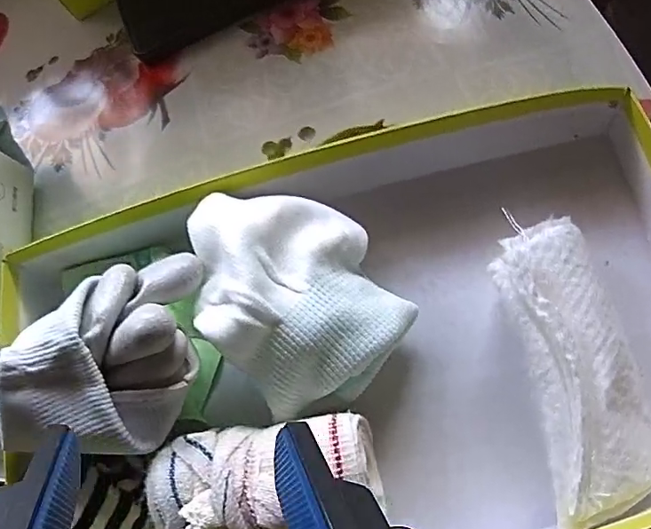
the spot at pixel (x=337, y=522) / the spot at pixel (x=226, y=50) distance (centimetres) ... 25.1
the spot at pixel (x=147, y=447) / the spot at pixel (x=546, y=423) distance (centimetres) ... 13.8
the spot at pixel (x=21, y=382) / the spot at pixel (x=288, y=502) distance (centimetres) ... 11.4
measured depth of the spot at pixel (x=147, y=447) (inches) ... 6.9
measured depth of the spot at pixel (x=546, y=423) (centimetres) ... 17.0
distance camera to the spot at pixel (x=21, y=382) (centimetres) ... 16.4
